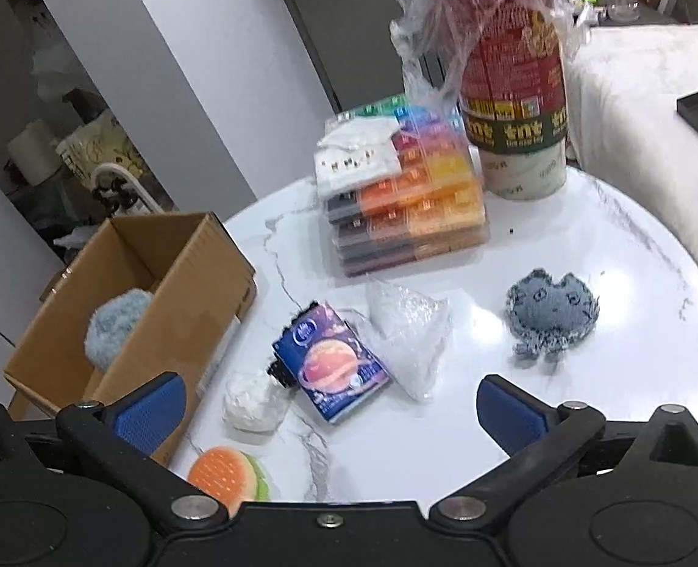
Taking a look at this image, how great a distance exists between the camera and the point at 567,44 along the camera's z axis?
279mm

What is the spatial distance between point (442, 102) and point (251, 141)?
0.99m

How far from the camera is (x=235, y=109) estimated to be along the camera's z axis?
1.14 m

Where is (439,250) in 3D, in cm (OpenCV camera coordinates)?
(7.7, -2.7, 38.1)

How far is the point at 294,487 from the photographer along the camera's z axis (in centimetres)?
28.7

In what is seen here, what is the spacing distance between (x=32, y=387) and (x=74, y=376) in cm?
5.2

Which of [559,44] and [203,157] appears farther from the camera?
[203,157]

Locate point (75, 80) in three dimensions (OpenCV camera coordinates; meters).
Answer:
(-0.829, -0.615, 1.103)

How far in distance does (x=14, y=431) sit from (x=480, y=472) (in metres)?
0.25

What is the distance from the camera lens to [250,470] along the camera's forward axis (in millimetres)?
273

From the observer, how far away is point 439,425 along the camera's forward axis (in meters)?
0.29

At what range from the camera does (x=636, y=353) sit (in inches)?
10.37

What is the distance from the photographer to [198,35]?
98.3 cm

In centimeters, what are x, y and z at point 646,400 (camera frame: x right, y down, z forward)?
(19.1, 7.6, 24.0)

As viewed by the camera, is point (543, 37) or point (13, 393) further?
point (13, 393)

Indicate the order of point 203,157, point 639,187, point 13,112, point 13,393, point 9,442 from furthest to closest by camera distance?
1. point 13,112
2. point 13,393
3. point 203,157
4. point 639,187
5. point 9,442

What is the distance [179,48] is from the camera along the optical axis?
0.91m

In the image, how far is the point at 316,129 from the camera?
1721mm

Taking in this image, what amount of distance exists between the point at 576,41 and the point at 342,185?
9.05 inches

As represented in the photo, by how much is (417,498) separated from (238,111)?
3.691 feet

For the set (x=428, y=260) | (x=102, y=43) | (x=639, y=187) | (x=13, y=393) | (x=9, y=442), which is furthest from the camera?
(x=13, y=393)

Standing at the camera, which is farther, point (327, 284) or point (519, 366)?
point (327, 284)

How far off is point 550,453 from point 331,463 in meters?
0.24
